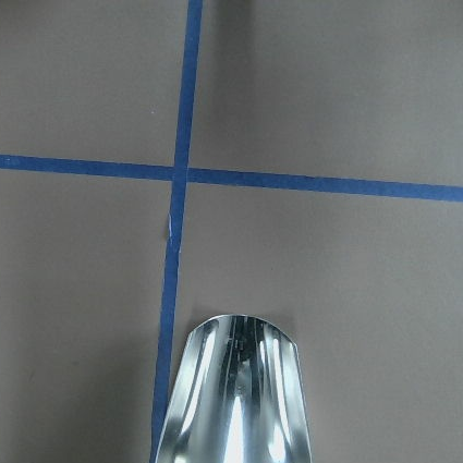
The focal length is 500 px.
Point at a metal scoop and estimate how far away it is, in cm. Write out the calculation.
Position in the image: (234, 449)
Edge pixels: (166, 418), (305, 418)
Size in the image = 305 - 166 = 139 px
Physical size ≈ 9.1 cm
Distance from the camera = focal length · physical size / size in the image = 500 · 9.1 / 139 = 32.7 cm
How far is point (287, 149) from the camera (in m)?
0.345
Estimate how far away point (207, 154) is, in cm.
34.8
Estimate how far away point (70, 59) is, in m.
0.356
